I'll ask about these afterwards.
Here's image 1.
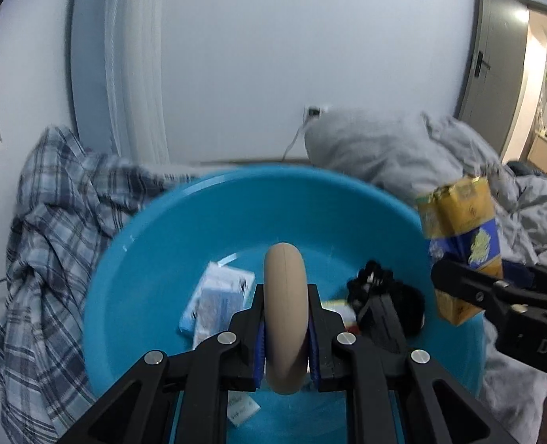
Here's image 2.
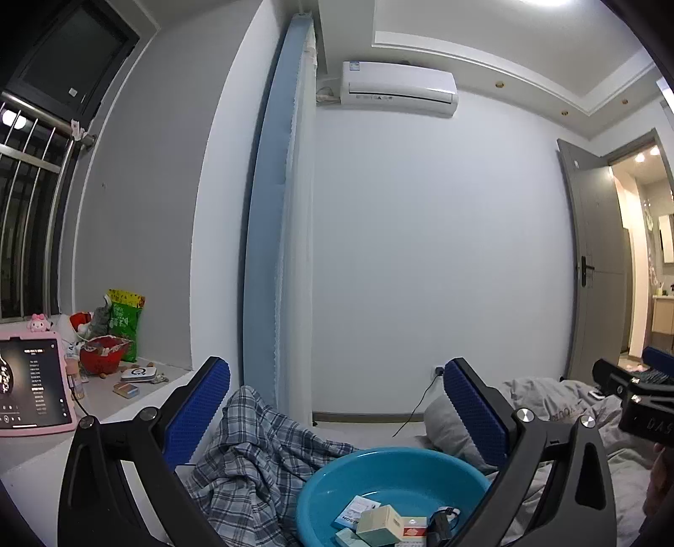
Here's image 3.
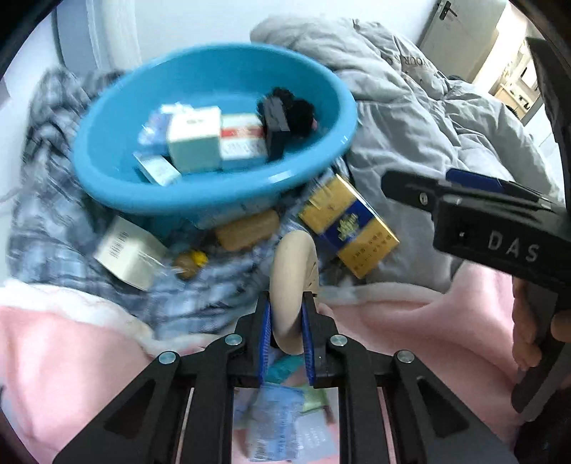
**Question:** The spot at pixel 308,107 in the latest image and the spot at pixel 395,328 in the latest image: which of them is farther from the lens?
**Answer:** Farther: the spot at pixel 308,107 in the latest image

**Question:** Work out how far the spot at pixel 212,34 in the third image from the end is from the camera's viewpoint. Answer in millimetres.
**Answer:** About 889 mm.

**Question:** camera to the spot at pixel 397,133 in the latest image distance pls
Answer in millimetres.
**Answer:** 219 mm.

